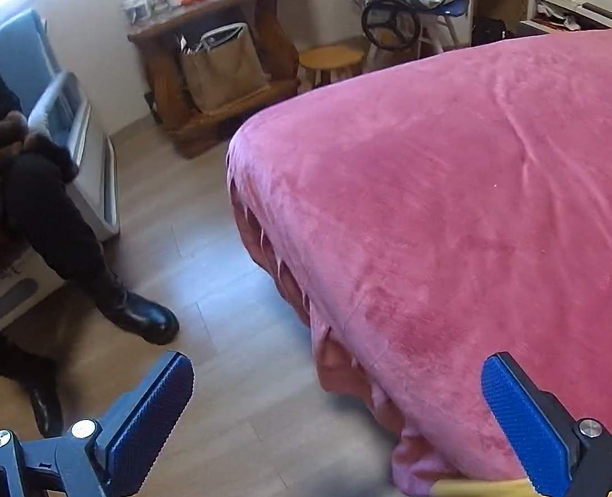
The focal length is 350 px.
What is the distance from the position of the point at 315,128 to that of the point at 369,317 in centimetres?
22.5

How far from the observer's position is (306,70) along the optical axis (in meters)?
1.16

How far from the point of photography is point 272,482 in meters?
0.52

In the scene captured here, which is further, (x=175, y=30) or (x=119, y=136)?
(x=119, y=136)

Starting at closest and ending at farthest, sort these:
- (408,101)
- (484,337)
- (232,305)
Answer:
1. (484,337)
2. (408,101)
3. (232,305)

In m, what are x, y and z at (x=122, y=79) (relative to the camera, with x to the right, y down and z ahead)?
(-0.813, -0.732, 1.221)

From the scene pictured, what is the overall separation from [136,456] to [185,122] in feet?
3.98

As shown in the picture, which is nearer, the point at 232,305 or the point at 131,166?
the point at 232,305

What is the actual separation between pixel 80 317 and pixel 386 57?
1218mm

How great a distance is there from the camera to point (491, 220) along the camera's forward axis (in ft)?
0.80

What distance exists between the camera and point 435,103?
1.185ft

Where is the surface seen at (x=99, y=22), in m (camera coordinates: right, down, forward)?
(-0.870, -0.921, 1.001)

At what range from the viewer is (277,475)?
0.53m

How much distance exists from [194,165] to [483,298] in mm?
1108

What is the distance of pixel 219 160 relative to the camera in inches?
44.33

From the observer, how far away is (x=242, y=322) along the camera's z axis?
2.401 feet

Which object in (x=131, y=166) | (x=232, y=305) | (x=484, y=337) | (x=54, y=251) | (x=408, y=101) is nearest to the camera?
(x=484, y=337)

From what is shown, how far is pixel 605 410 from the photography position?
0.445 feet

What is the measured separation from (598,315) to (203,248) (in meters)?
0.86

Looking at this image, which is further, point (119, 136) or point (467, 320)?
point (119, 136)

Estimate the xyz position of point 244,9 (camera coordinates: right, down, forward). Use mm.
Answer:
(-240, -856, 1010)

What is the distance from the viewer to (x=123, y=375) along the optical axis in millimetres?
675

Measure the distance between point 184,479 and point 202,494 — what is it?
0.158 feet
